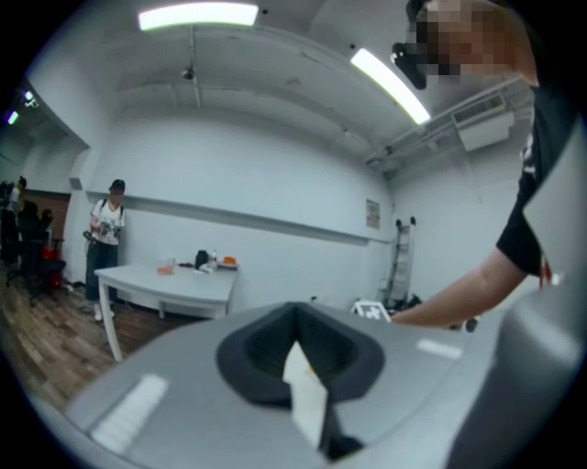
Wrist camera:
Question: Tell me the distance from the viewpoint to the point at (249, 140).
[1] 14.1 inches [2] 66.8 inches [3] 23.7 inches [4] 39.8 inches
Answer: 2

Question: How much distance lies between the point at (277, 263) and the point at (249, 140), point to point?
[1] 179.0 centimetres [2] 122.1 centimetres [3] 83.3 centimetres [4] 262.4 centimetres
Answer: 1

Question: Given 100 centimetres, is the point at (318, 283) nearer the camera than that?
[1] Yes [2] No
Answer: 2

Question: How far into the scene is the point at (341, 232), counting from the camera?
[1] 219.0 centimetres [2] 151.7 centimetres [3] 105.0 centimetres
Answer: 1

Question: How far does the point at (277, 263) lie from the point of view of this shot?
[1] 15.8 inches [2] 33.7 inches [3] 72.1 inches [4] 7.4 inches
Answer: 3

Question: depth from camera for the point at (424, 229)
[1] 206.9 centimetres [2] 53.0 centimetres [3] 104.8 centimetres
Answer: 1

